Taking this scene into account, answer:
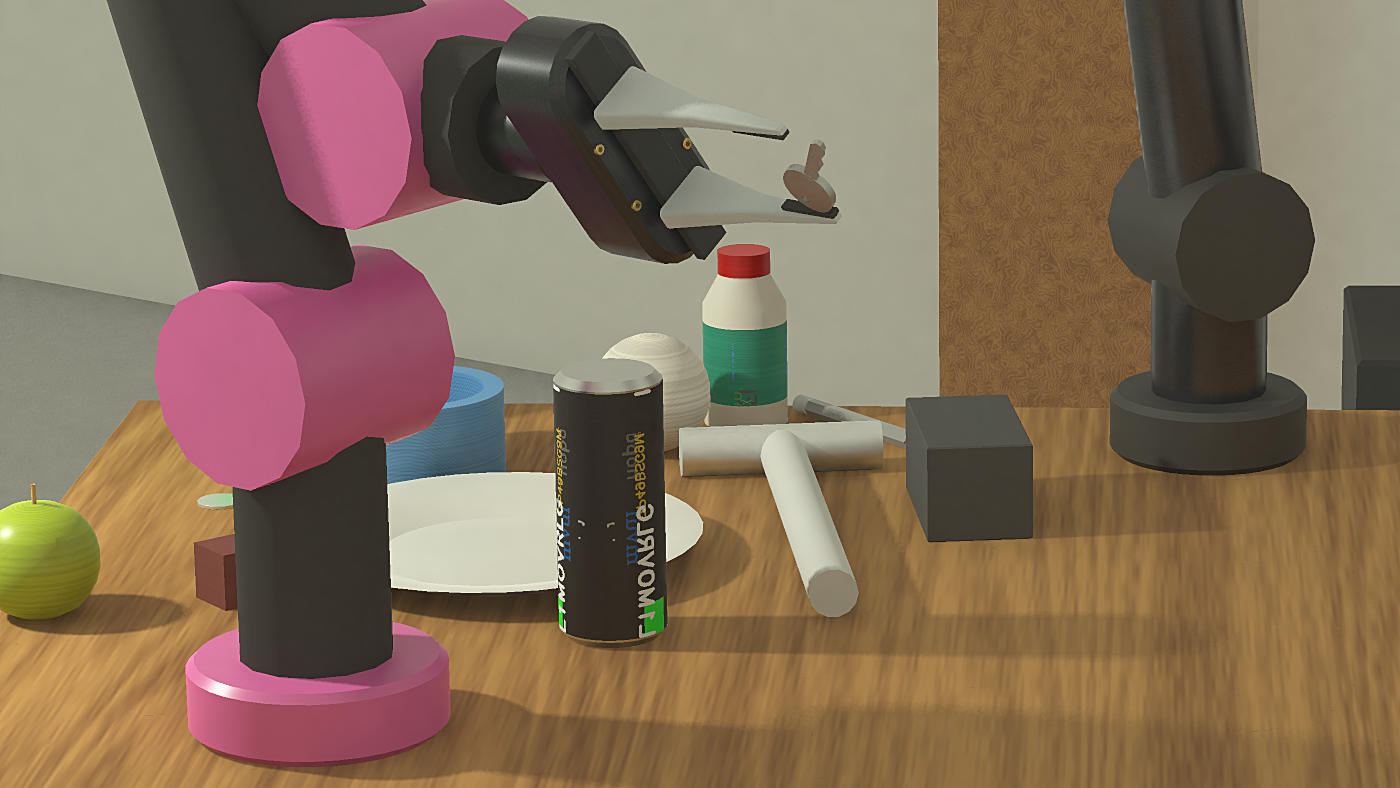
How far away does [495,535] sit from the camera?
246.6 cm

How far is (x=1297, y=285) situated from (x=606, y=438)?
1.569 ft

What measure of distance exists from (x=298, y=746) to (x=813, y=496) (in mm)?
416

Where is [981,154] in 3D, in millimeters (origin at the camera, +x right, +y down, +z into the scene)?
(325, -277, 5452)

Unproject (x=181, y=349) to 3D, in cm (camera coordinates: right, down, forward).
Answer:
(-23.3, -2.0, 212.1)

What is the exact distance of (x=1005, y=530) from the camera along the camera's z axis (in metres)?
2.455

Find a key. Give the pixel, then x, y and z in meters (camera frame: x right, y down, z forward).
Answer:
(809, 180), at (0.045, -0.088, 1.940)

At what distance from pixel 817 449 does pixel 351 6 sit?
56.4cm

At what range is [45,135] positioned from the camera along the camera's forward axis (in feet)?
22.528

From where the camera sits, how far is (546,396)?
626.9cm

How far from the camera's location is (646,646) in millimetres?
2296

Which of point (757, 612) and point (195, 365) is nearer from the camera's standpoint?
point (195, 365)

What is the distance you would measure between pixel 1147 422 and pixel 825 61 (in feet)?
11.305

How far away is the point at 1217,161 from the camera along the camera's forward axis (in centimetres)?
253.8

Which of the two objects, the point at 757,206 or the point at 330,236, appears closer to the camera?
the point at 757,206

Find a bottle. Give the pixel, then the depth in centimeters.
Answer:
(745,340), 265.2 centimeters

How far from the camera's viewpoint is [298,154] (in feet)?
6.899

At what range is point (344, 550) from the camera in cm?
213.6

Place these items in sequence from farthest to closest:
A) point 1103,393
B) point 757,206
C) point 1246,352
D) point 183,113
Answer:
point 1103,393 > point 1246,352 > point 183,113 > point 757,206
